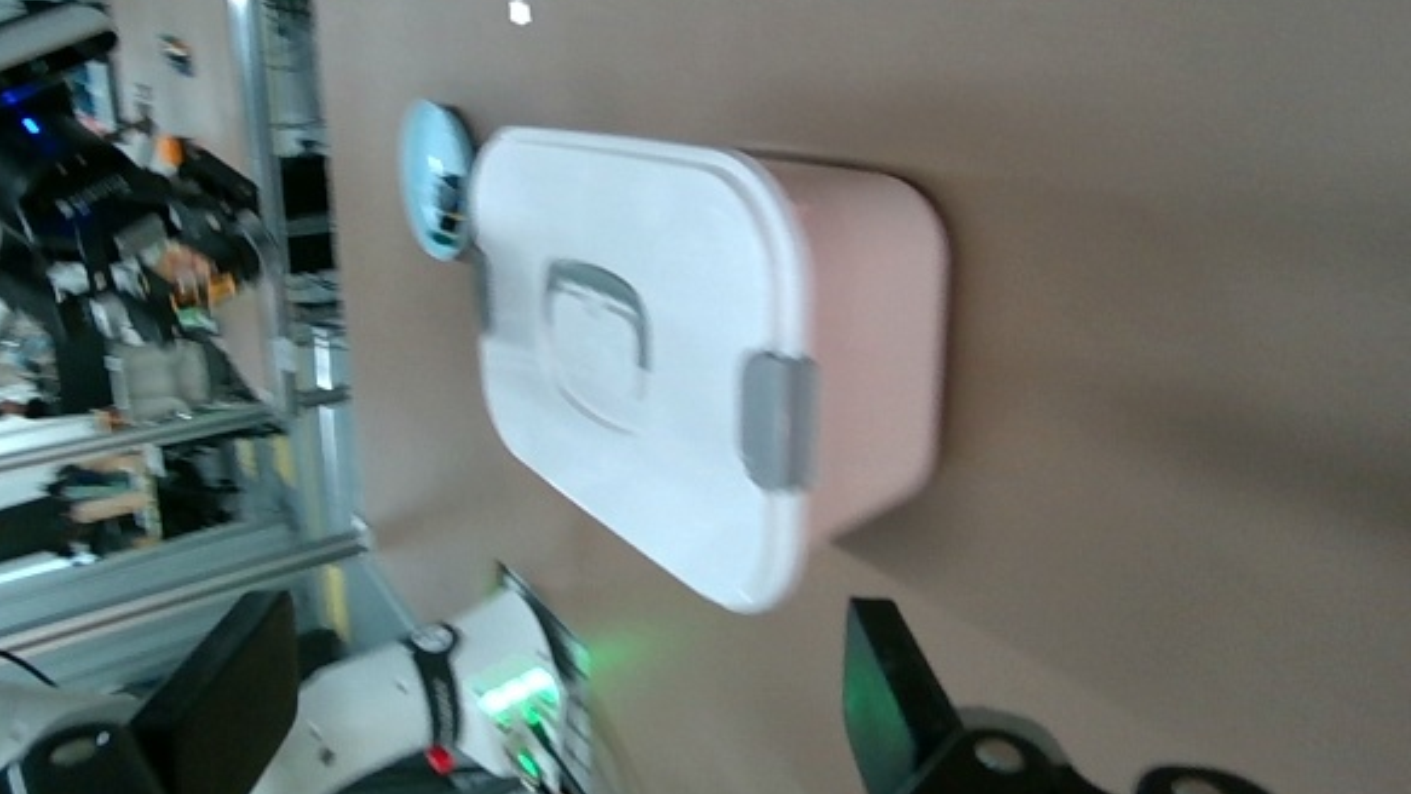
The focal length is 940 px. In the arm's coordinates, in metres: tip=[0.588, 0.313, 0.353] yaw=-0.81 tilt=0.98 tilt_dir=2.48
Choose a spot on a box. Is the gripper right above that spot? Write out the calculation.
Box: at (695, 398)
Spot straight below the gripper: (1361, 304)
Error right in the image ≈ -0.222 m
Error up in the image ≈ -0.073 m
Image right, in the arm's axes = (cos(yaw), sin(yaw)) = (cos(-0.81), sin(-0.81)) = (0.689, -0.724)
Image up, in the arm's axes = (-sin(yaw), cos(yaw)) = (0.724, 0.689)
Move = error right · image right + error up · image up = -0.222 · (0.689, -0.724) + (-0.073) · (0.724, 0.689) = (-0.206, 0.110) m
Goal = tip + move = (0.588, 0.313) + (-0.206, 0.110) = (0.382, 0.423) m
Length of the move = √((-0.206)² + 0.110²) = 0.234 m
Lined up (within 0.02 m)? 0.234 ≥ 0.02, so no
